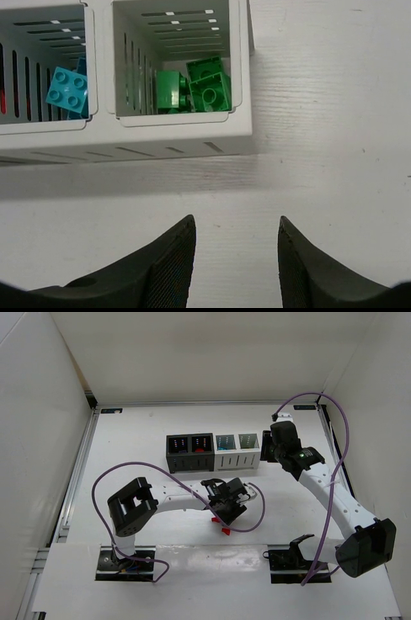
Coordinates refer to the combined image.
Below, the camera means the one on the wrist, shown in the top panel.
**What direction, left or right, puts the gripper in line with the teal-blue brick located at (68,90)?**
Left.

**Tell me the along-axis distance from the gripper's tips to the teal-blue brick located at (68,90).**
15.2 cm.

